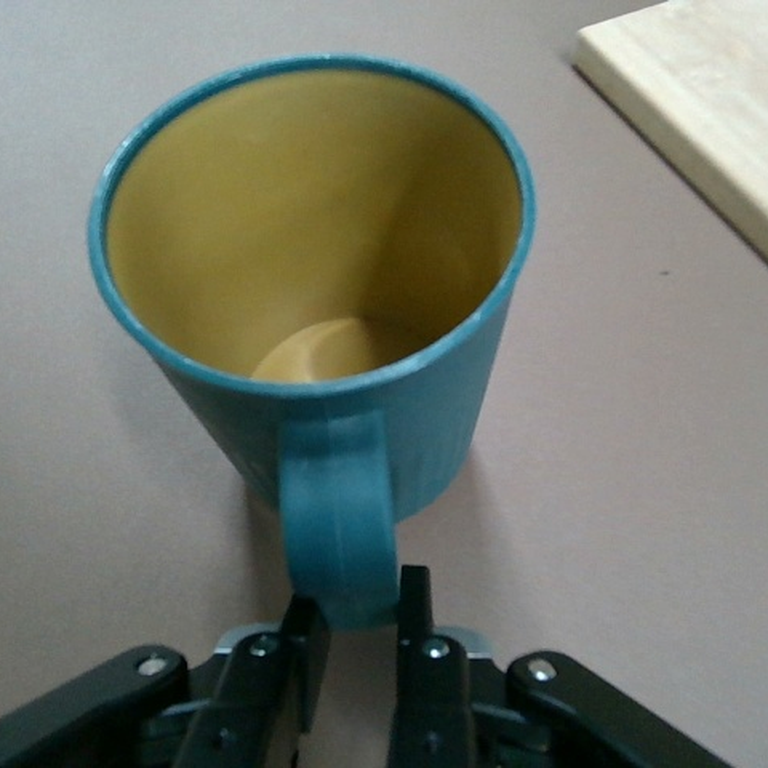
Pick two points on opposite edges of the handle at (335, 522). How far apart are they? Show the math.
Actual span ≈ 1.7 cm
Opposite edges: (284, 528), (392, 517)
Span in pixels = √((392 - 284)² + (528 - 517)²) = 109 px
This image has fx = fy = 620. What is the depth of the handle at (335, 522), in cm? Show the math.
Distance from the camera = focal length × actual span / span in pixels = 620 × 1.7 / 109 = 9.7 cm
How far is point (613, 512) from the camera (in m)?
0.200
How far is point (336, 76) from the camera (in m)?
0.122
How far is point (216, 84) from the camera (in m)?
0.118
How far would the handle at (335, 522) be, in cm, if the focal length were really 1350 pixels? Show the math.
Distance from the camera = focal length × actual span / span in pixels = 1350 × 1.7 / 109 = 21.1 cm
